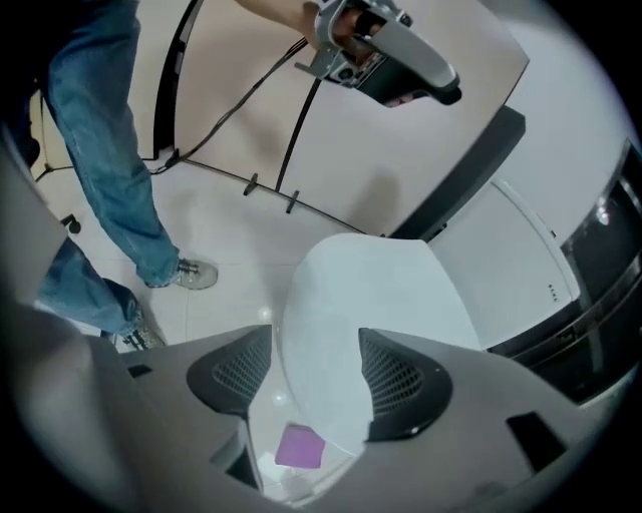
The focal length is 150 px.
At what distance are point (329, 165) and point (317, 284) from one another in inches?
32.77

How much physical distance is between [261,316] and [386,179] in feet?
3.147

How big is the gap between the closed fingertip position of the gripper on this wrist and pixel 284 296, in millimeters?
519

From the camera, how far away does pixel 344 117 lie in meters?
0.603

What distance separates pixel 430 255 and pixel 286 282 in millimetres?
536

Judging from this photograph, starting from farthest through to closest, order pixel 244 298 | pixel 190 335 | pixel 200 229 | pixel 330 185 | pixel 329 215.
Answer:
1. pixel 329 215
2. pixel 330 185
3. pixel 200 229
4. pixel 244 298
5. pixel 190 335

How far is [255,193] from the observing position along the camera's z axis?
921 mm

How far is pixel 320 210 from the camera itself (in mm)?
1043

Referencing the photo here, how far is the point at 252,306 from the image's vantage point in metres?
0.513

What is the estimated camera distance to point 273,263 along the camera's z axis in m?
0.670

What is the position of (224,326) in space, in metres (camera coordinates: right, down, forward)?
(-0.302, 0.236, 0.427)

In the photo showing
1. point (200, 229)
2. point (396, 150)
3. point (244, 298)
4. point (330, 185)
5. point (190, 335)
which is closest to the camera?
point (190, 335)

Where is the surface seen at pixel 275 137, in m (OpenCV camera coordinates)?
(-0.229, -0.666, 0.717)

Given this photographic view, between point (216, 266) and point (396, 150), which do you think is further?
point (396, 150)

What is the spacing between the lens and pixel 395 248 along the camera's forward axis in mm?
303

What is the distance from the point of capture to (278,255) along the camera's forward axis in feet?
2.320

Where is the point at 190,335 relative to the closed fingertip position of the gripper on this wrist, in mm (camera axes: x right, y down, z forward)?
(-386, 199, 251)

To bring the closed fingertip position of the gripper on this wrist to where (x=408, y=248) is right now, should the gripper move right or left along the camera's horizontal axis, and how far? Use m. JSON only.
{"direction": "right", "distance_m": 0.226}

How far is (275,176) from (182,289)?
81.3 centimetres

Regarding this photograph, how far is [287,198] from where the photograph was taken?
100.8 centimetres

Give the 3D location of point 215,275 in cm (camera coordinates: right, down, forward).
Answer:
(-38.5, 7.8, 51.4)

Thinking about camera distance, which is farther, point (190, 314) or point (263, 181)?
point (263, 181)

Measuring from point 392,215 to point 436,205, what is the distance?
0.296 metres

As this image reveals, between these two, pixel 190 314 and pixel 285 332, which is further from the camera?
pixel 190 314

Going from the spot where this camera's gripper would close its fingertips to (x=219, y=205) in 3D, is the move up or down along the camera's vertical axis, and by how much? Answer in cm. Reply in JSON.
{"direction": "up", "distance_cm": 32.4}

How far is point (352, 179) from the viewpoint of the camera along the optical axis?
843mm

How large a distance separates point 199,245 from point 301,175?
2.263ft
